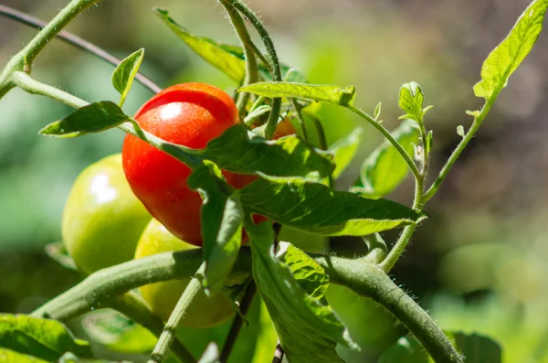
The segment joining the green tomato near (102, 217) and the hairy stem near (461, 146) has a length of 7.5 inches.
The estimated width of the green tomato near (102, 217) is 1.6 inches.
A gripper closing on the hairy stem near (461, 146) needs an opening of about 0.1 inches.
Checking the green tomato near (102, 217) against the hairy stem near (461, 146), the farther from the camera turns out to be the green tomato.
